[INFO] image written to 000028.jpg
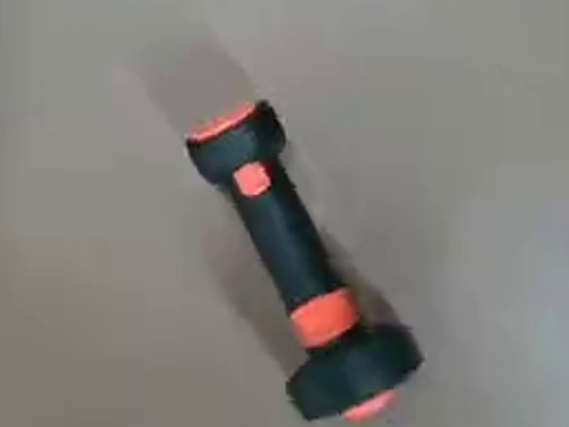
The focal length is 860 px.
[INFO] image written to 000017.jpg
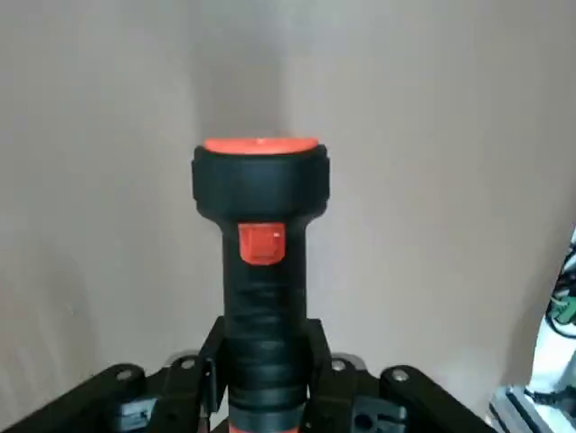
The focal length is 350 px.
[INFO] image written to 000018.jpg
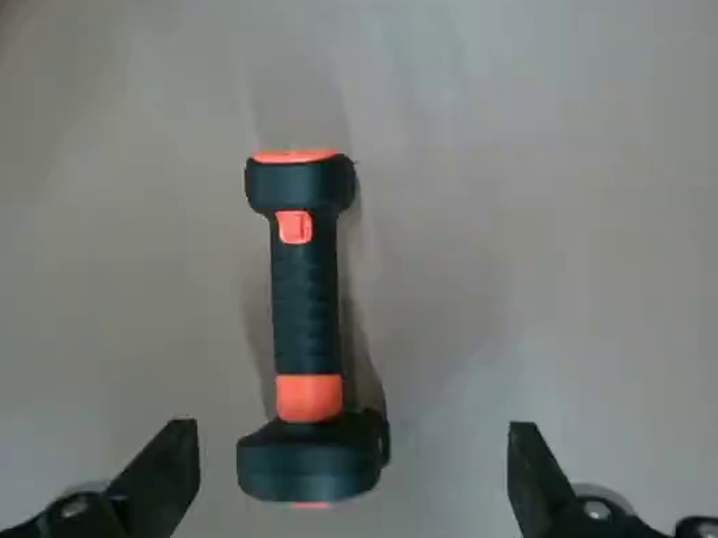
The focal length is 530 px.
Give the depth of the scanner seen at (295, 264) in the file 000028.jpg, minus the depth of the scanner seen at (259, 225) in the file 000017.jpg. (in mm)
321 mm
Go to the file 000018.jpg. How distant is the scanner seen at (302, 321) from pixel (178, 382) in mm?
131 mm
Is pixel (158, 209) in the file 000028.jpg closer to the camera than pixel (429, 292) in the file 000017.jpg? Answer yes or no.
no
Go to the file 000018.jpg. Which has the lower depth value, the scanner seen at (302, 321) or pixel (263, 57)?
the scanner seen at (302, 321)
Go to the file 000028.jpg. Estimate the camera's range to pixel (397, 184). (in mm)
495 mm
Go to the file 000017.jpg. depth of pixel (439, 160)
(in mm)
307 mm
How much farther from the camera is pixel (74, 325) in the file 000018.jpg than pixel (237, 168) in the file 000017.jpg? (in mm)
224 mm
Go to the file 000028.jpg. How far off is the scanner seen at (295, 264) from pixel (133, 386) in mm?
150 mm
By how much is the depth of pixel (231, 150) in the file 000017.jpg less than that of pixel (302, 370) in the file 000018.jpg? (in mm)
135 mm
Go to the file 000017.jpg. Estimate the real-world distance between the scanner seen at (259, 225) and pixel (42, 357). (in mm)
383 mm
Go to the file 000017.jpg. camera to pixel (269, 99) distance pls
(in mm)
280 mm
